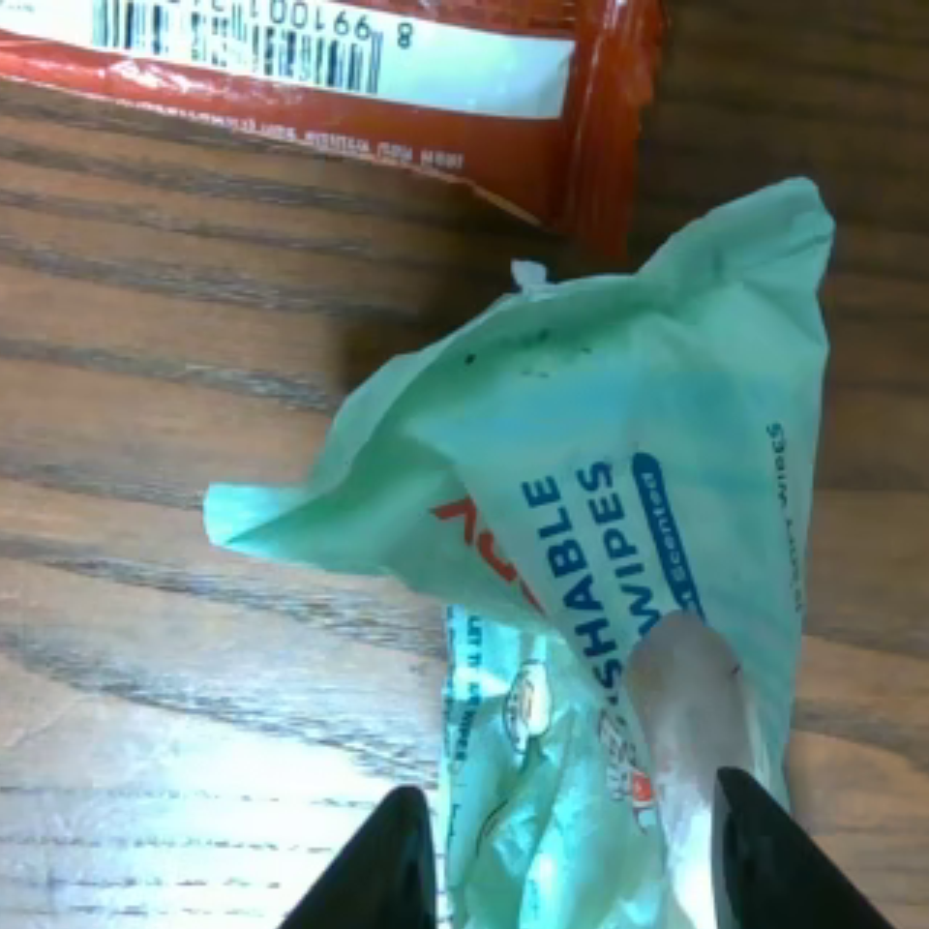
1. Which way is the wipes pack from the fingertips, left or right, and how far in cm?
Estimate: 0.2 centimetres to the right.
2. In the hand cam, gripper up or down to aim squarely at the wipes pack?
I'd say up.
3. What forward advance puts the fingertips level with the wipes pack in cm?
Estimated 2.5 centimetres.
